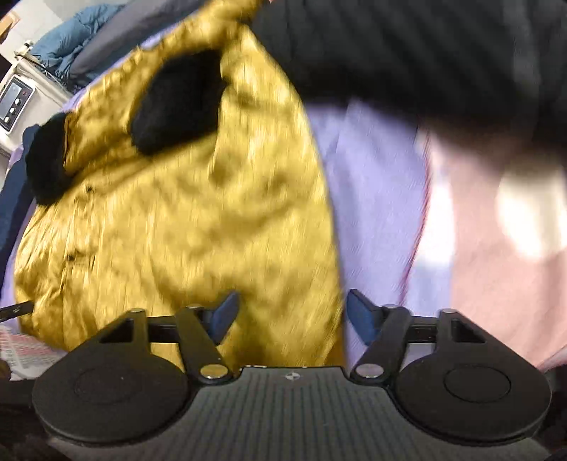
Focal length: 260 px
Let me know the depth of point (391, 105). 7.5 in.
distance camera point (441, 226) 6.5 in.
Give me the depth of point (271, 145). 7.1 in.
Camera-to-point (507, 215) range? 5.9 in.
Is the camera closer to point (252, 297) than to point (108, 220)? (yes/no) Yes.
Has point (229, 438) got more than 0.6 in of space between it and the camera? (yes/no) Yes.
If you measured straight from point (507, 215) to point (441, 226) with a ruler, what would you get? 2.5 in.
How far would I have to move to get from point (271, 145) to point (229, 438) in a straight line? 6.8 in.
